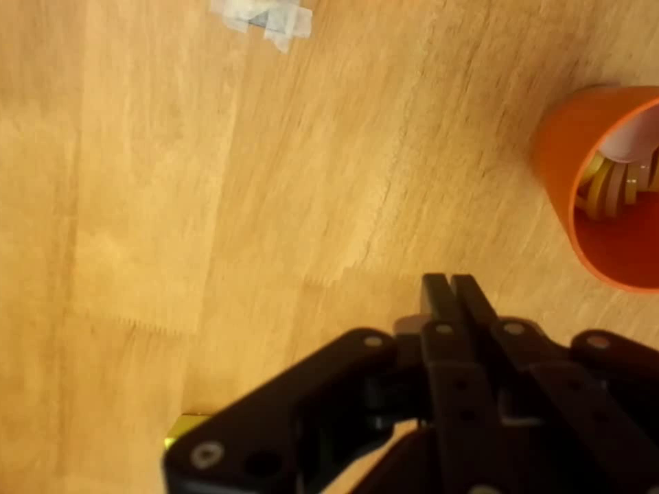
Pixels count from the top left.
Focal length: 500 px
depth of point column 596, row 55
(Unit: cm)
It's 23.3 cm away.

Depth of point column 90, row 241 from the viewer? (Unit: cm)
Approximately 29.9 cm.

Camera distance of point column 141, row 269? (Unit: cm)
Close to 30.5 cm.

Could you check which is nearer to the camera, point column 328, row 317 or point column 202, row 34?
Pretty sure it's point column 202, row 34.

